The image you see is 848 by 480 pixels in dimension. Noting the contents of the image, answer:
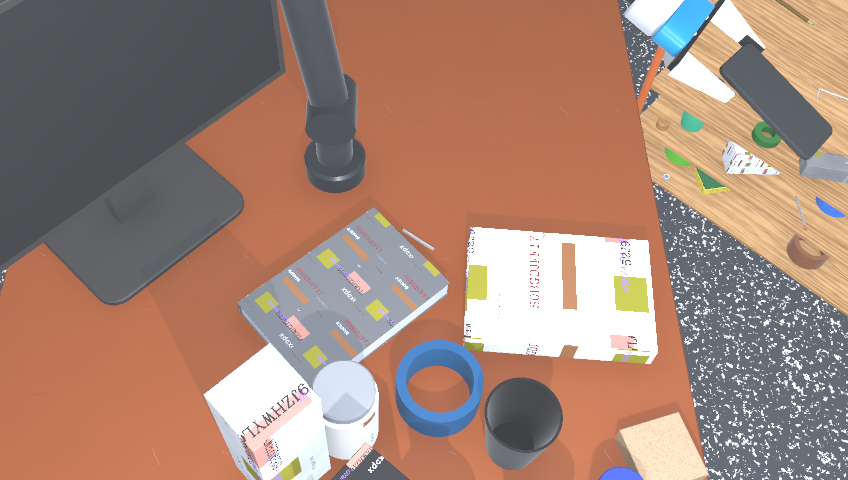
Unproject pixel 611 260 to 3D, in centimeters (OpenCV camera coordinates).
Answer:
(23.2, 2.5, 106.4)

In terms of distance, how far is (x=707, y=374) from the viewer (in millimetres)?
2017

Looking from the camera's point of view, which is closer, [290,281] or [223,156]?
[290,281]

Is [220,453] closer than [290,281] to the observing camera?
Yes

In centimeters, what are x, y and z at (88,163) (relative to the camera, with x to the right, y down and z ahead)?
(-37.4, -8.5, 95.8)

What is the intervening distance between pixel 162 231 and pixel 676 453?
669 mm

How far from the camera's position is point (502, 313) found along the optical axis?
1.02 meters

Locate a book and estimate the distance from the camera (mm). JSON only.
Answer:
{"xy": [344, 296], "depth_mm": 1026}

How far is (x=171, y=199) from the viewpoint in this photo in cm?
110.9

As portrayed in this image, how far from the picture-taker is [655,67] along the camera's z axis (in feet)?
6.65

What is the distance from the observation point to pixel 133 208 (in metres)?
1.09

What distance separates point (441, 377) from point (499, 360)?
73 mm

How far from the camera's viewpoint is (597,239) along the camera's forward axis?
107.9cm

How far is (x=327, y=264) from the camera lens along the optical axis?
3.437 feet

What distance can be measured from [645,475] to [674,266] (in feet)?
4.30

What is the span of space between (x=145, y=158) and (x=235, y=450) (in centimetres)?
38.4

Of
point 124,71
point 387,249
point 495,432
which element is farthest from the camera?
point 387,249

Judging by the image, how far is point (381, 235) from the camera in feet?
3.52
